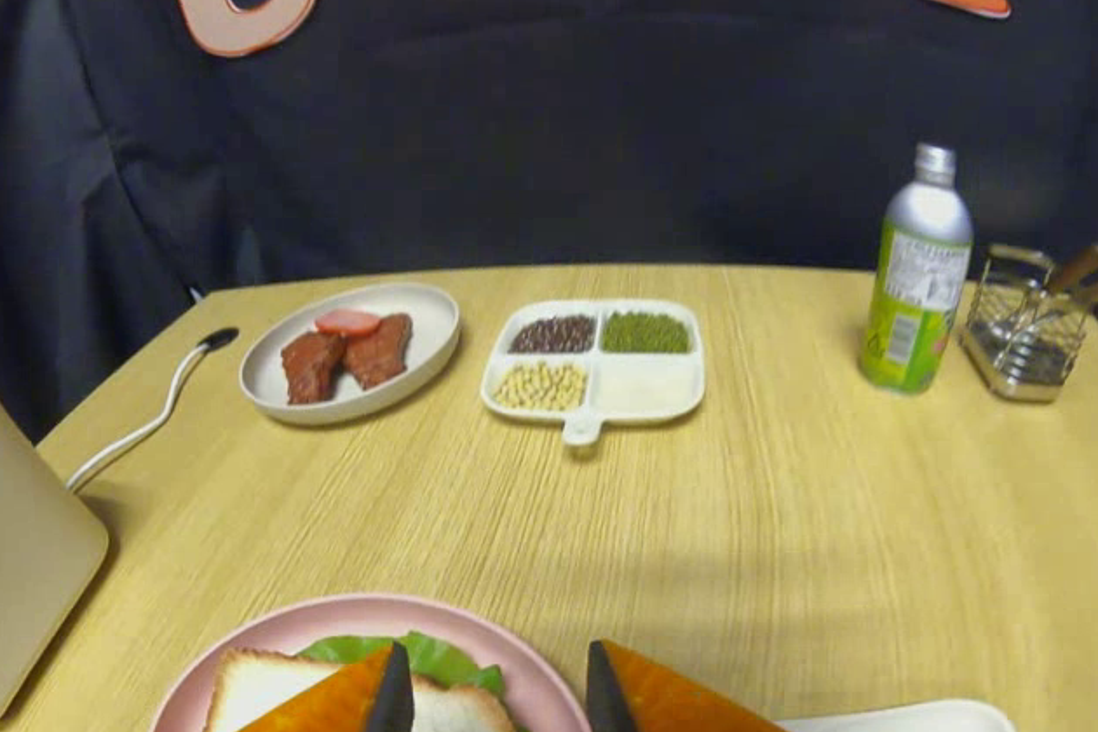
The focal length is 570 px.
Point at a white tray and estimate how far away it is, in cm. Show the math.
Position in the image: (643, 387)
Edges: (481, 376), (704, 368)
Apparent size = sqrt((704 - 481)**2 + (376 - 368)**2) = 223 px
Real size ~ 16.9 cm
Depth = focal length * real size / apparent size = 570 * 16.9 / 223 = 43.2 cm
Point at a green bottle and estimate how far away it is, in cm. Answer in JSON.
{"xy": [922, 265], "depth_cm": 27.2}
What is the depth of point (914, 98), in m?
0.378
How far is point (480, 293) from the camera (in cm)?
60.4
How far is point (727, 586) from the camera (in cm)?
26.6
